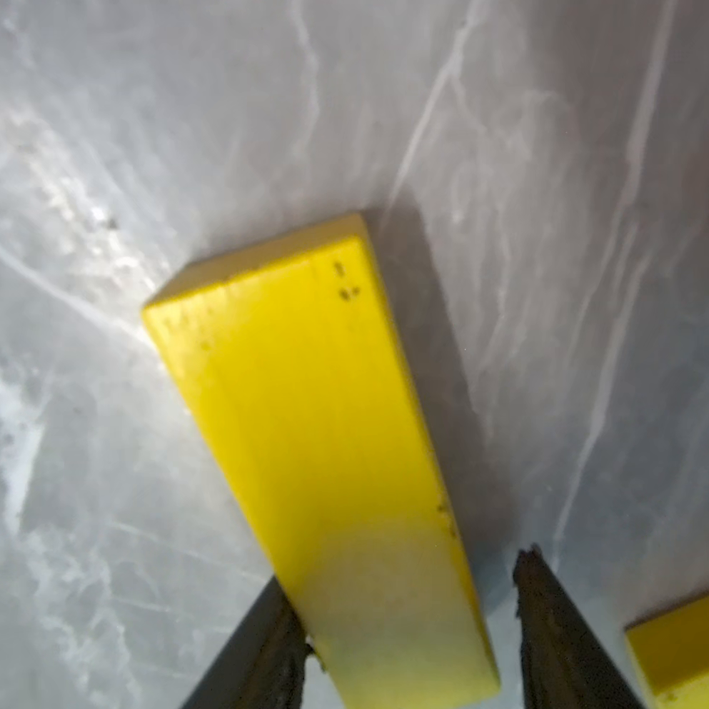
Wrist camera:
Prompt: Need the left-right offset of the loose yellow block at <310, 423> wrt the fingertips. Measure in centimetres. Just the number. Use signs: + is right.
Response: -1.5

Prompt: I'd like the distance from the camera to the loose yellow block at <310, 423>. Measure in centimetres. Just the number.
Response: 6.7

